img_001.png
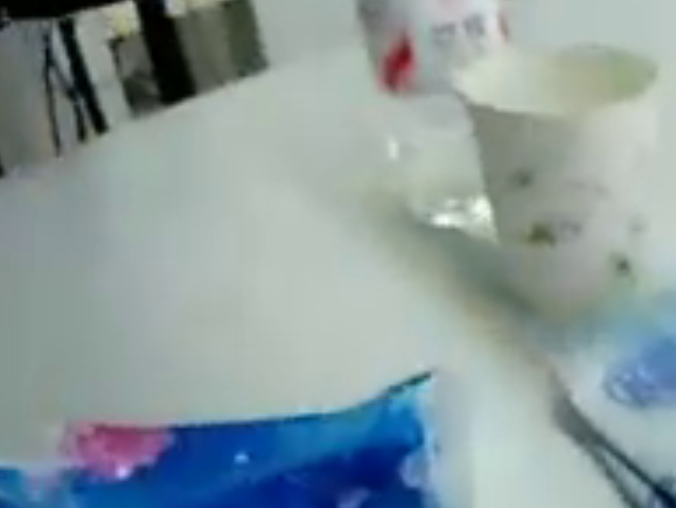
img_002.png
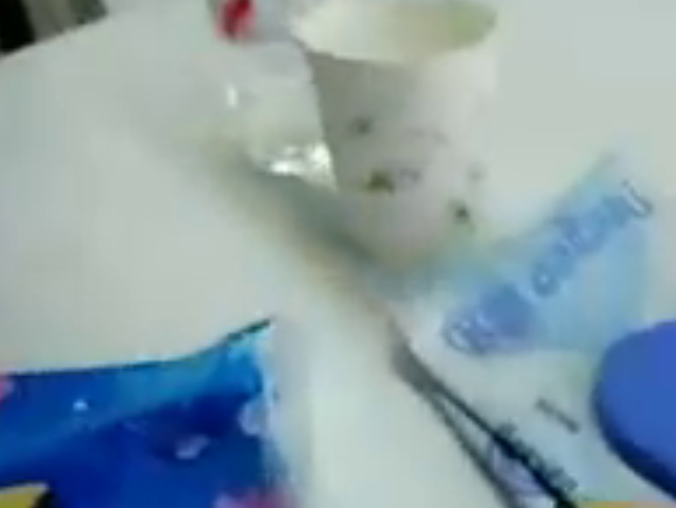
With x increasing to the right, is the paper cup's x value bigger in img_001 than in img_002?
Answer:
yes
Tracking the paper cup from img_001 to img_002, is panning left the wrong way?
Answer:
no
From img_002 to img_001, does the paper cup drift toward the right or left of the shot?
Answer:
right
